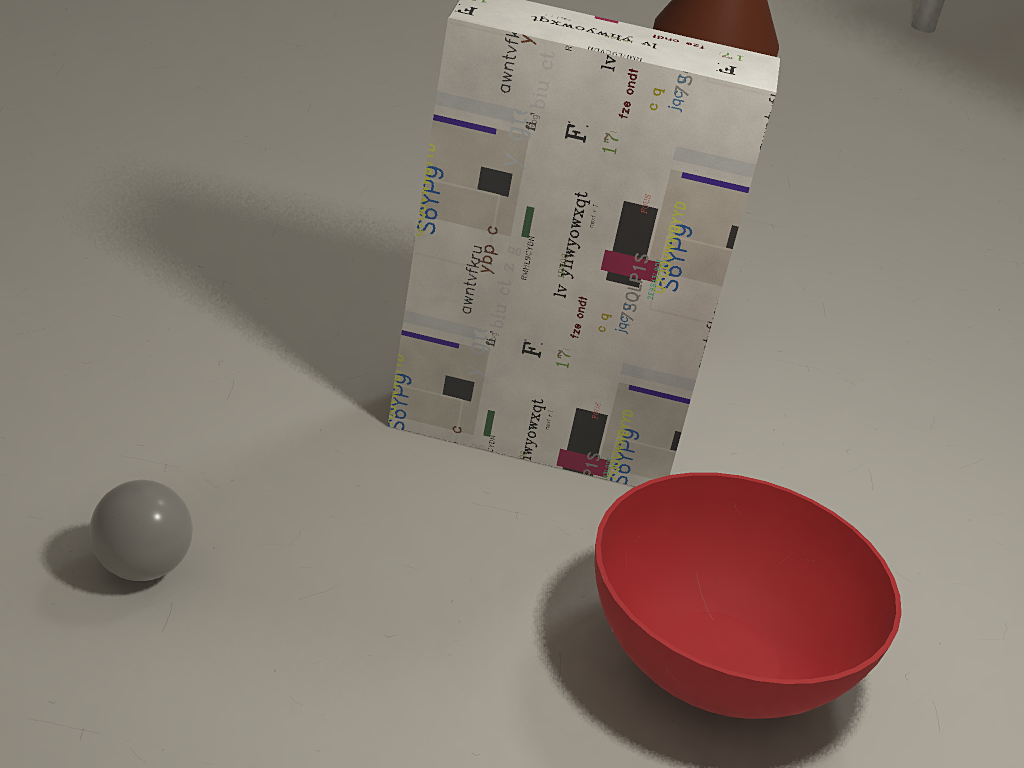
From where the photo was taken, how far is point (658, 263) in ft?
3.148

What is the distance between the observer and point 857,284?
1.329 metres

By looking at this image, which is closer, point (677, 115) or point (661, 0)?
point (677, 115)

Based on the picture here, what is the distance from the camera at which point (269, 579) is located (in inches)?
36.38

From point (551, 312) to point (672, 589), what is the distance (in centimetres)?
18.5

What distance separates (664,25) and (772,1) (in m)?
0.819

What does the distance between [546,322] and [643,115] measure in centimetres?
15.3

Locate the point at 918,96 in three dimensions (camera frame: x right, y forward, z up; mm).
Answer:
(430, 1689, 304)

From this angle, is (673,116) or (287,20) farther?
(287,20)

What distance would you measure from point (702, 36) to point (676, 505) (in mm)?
324

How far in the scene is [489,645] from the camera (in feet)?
2.983

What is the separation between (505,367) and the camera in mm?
1020

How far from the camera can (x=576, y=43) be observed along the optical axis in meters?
0.897

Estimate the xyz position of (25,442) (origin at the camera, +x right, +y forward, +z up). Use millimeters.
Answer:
(-301, 989, -36)

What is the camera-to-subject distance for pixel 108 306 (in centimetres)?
112.5

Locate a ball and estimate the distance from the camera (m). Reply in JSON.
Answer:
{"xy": [141, 530], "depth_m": 0.871}

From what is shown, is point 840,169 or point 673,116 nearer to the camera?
point 673,116

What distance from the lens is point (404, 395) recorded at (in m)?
1.046
